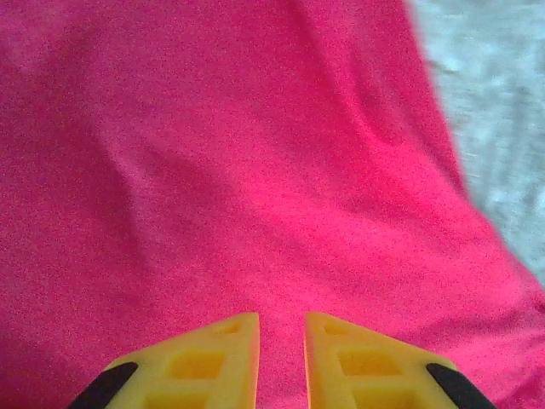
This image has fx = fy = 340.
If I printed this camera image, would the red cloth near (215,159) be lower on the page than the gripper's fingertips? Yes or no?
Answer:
No.
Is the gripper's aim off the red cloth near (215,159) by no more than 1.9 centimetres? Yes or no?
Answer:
No.
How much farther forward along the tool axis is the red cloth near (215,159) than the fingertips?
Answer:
3.4 centimetres.
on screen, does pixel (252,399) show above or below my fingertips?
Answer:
Below.
